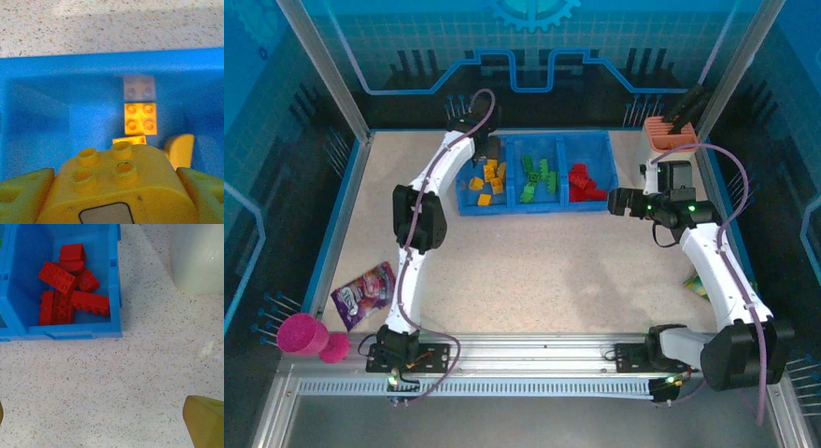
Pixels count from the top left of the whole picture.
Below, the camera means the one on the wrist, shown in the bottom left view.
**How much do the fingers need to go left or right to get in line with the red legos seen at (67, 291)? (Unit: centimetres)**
That's 3.7 cm left.

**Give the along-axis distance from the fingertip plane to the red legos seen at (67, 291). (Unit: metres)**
Close to 0.230 m.

